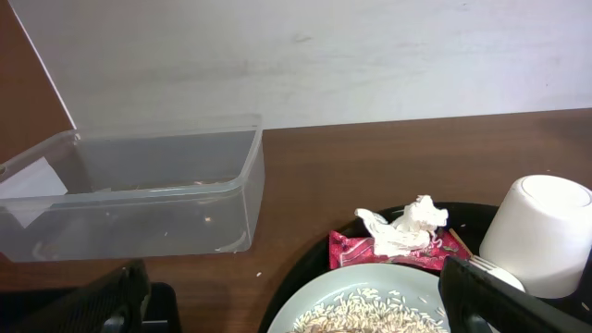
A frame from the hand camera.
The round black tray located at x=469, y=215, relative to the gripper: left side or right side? right
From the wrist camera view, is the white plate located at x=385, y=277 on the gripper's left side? nope
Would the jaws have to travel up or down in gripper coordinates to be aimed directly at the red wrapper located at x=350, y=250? down
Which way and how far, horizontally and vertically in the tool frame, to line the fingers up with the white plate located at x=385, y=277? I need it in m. right 0.08 metres / down 0.14 metres
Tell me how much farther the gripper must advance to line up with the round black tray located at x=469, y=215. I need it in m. 0.20 metres
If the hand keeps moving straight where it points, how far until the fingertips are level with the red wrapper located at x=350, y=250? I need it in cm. 16 centimetres
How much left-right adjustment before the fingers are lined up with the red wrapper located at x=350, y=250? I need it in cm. right 5 centimetres
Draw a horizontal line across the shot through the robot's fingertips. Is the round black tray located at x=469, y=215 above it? yep
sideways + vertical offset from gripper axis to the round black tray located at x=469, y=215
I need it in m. right 0.19 metres / down 0.12 metres
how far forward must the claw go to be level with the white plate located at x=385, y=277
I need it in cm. 13 centimetres
